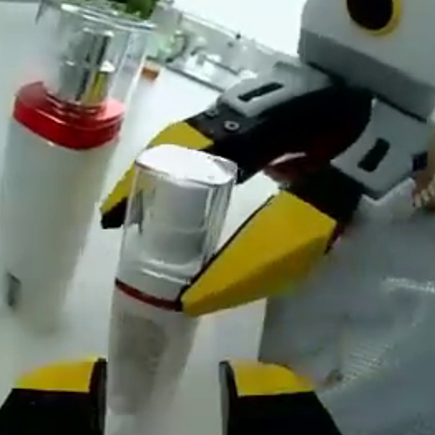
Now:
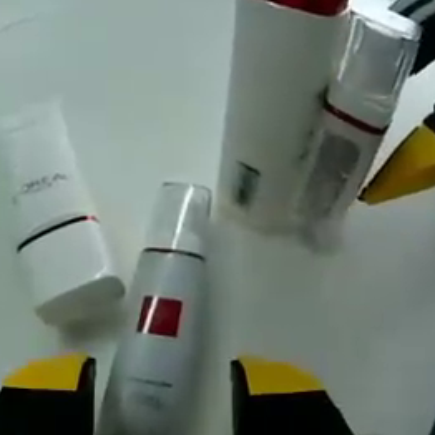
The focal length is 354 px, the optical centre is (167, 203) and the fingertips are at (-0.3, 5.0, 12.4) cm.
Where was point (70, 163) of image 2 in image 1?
out of view
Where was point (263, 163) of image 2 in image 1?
[24, 275]
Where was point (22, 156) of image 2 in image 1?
out of view
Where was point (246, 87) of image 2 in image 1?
[12, 206]
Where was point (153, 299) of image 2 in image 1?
out of view
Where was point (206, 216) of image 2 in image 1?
out of view
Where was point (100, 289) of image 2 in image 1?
out of view
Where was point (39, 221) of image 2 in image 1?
out of view
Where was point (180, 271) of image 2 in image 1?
out of view
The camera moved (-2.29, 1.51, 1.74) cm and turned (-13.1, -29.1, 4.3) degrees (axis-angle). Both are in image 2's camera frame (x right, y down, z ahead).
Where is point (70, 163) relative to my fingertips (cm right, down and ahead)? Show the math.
In image 1: out of view, so can't triangulate
Depth by eye ≈ 19.4 cm
Right of the camera ≈ -5.5 cm
Down from the camera ≈ -2.2 cm
From the fingertips = (right, down, depth) - fingertips = (-5.5, -2.2, 19.4) - (-0.3, 5.0, 12.4) = (-5.2, -7.2, 7.0) cm
Is that point where the fingertips would close? no
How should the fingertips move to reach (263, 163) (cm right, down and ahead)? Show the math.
In image 1: (24, 275)
Lens distortion: too large to triangulate
Depth by eye ≈ 15.2 cm
Right of the camera = (x - centre x) · depth / focal length = (263 - 167) · 15.2 / 354 = 4.1 cm
Down from the camera = (y - centre y) · depth / focal length = (163 - 203) · 15.2 / 354 = -1.7 cm
From the fingertips = (right, down, depth) - fingertips = (4.1, -1.7, 15.2) - (-0.3, 5.0, 12.4) = (4.4, -6.7, 2.8) cm
Is that point where the fingertips would close? no
